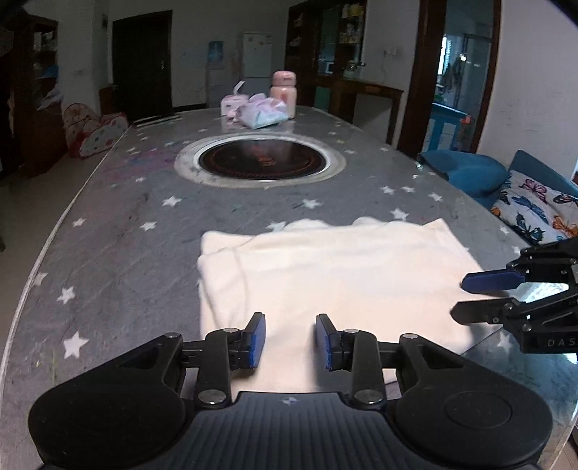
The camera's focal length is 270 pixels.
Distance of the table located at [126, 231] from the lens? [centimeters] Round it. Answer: 27 centimeters
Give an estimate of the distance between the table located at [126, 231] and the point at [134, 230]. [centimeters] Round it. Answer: 1 centimeter
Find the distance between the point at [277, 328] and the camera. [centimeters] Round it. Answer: 17 centimeters
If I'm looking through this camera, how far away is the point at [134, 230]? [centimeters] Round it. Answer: 27 centimeters
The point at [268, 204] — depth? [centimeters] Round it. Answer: 33 centimeters
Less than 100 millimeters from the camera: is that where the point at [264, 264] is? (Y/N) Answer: N
